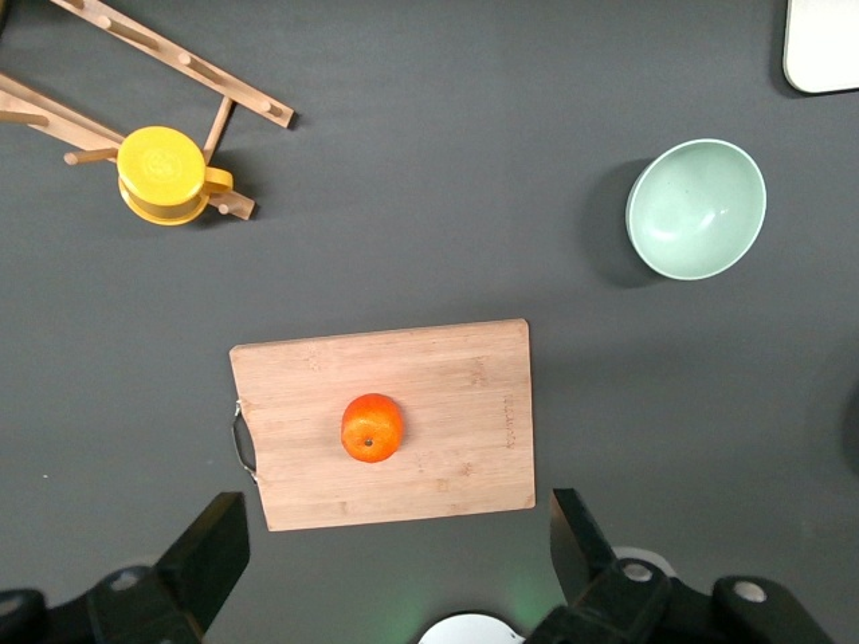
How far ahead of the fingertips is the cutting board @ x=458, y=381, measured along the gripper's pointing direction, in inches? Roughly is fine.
17in
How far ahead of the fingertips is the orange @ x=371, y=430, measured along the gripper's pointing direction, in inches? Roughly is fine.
15in
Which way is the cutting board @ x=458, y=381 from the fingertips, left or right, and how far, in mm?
37mm to the right
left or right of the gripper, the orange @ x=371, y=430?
left
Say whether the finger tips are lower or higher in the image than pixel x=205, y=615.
higher
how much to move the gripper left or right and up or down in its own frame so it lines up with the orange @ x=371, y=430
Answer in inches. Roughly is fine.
2in to the left, 3in down
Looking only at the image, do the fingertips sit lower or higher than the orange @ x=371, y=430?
lower
